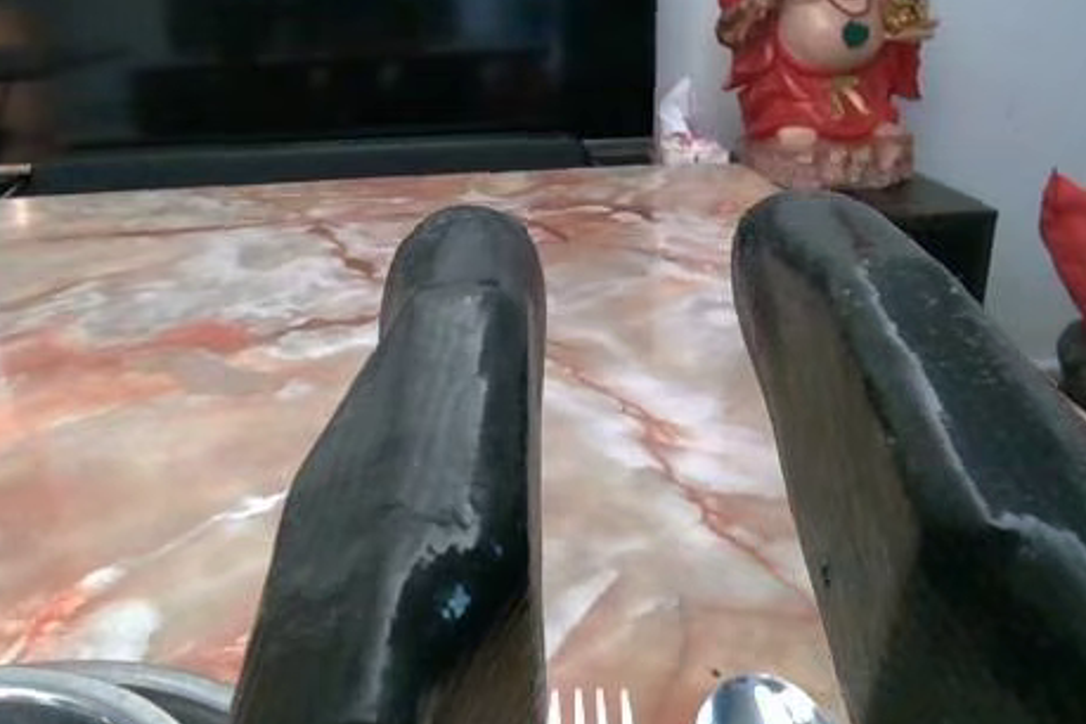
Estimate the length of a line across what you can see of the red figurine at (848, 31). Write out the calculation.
True size ≈ 29.3 cm
Edges: (730, 54), (928, 16)
Size in pixels = √((928 - 730)² + (54 - 16)²) = 202 px
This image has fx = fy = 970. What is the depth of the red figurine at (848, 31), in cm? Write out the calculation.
Depth = focal length × true size / size in pixels = 970 × 29.3 / 202 = 140.7 cm
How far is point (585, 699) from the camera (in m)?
0.27
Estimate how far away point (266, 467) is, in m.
0.40
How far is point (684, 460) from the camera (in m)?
0.39
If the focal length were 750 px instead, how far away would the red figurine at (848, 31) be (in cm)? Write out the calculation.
Depth = focal length × true size / size in pixels = 750 × 29.3 / 202 = 108.8 cm
